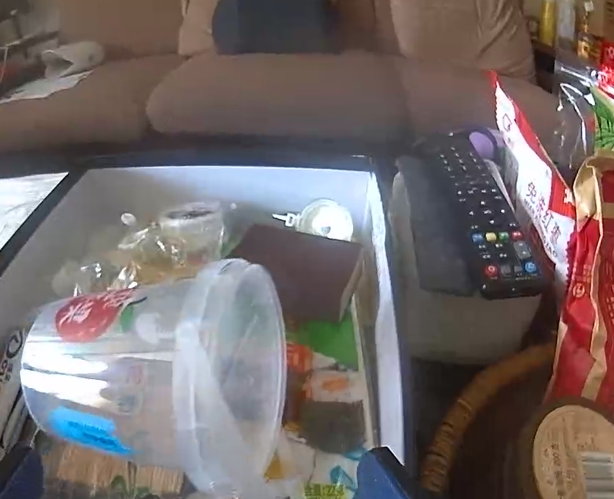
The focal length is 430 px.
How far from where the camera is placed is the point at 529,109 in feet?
3.363

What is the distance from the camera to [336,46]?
123.7cm

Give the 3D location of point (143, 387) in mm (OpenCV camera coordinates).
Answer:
(-64, 54, 154)

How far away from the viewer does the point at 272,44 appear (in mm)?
1198

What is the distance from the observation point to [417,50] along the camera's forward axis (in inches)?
51.15

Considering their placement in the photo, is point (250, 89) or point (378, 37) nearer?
point (250, 89)

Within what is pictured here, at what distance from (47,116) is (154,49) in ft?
1.750

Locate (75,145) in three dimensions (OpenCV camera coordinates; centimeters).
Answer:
(-60.3, -30.5, 101.4)

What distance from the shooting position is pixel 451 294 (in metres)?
0.266

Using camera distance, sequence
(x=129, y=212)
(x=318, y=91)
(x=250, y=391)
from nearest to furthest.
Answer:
(x=250, y=391) → (x=129, y=212) → (x=318, y=91)

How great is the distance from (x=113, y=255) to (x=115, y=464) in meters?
0.187

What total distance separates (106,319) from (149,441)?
0.058 m

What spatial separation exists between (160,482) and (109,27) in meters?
1.596

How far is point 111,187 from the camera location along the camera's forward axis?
1.305ft

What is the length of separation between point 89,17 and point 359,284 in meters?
1.569

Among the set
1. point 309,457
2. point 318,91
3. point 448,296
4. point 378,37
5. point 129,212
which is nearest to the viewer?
point 309,457

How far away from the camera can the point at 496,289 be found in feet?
0.827

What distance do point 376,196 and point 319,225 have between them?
0.191 ft

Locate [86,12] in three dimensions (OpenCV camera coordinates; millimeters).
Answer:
(-749, -952, 1299)

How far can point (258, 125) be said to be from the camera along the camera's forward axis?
1.000 meters

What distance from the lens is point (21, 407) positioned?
216 millimetres

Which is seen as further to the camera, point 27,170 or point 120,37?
point 120,37

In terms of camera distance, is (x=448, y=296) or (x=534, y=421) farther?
(x=448, y=296)
